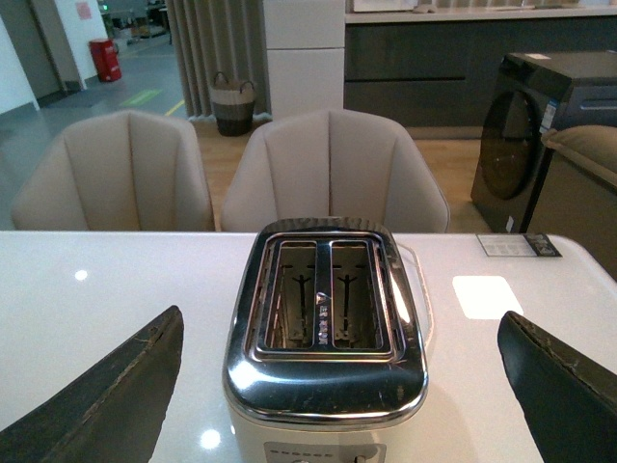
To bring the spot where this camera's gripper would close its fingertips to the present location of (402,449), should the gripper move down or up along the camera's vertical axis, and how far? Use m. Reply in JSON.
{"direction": "down", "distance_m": 0.126}

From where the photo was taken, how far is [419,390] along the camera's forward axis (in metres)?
0.256

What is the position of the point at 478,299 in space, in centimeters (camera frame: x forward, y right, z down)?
(60.3, 26.8, 10.0)

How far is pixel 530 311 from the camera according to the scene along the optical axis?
58.2 cm

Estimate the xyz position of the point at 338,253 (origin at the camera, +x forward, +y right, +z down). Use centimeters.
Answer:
(40.8, 3.2, 1.8)

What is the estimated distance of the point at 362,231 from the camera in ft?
1.347

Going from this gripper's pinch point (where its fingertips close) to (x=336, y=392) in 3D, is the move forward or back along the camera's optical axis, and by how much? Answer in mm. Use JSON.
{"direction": "forward", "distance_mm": 153}

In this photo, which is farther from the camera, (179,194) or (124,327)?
(179,194)

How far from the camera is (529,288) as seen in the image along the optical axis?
2.052ft

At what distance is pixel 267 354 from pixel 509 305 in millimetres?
465

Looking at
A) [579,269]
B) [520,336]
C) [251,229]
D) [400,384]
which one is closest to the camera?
[520,336]

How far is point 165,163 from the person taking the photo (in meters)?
0.922

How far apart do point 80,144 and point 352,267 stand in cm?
82.8

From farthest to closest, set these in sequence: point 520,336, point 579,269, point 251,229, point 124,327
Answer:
point 251,229 > point 579,269 > point 124,327 > point 520,336

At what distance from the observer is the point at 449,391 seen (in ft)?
1.523

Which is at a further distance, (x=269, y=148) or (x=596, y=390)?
(x=269, y=148)

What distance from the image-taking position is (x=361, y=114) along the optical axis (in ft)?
2.946

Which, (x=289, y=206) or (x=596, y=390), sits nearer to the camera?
(x=596, y=390)

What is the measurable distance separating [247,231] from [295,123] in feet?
0.889

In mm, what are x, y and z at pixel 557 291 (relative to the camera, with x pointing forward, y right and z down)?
(619, 406, 91)

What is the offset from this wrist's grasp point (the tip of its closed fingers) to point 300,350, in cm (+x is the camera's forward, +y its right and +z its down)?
(18.2, -1.4, 6.2)

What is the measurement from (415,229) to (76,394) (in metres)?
0.832

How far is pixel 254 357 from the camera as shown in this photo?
279 mm

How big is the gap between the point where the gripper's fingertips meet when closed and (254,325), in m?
0.218

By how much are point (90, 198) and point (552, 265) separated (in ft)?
3.380

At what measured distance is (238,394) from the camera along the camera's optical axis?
259 mm

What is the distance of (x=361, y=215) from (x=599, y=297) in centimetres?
48.0
